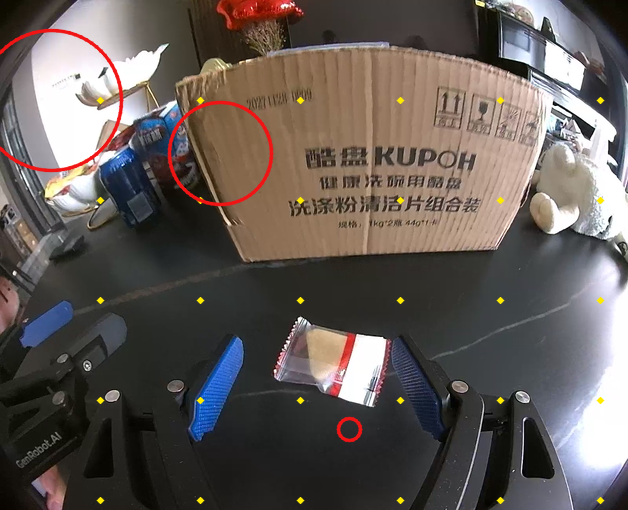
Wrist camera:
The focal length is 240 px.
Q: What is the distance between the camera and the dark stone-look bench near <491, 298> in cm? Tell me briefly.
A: 15.2 centimetres from the camera.
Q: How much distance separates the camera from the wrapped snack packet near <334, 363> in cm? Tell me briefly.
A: Roughly 13.1 centimetres from the viewpoint.
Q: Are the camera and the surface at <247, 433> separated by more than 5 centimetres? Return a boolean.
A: True
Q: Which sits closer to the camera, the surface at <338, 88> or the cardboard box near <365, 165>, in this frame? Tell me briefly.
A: Going with the surface at <338, 88>.
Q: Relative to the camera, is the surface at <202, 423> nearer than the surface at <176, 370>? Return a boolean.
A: True
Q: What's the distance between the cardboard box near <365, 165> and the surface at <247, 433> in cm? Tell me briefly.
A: About 17.0 centimetres, straight-line.
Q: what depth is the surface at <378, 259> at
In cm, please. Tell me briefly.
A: Roughly 18.9 centimetres from the viewpoint.
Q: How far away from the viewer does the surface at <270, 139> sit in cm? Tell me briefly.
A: 11.4 centimetres from the camera.
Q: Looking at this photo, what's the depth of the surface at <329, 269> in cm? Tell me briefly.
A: Estimated at 18.8 centimetres.
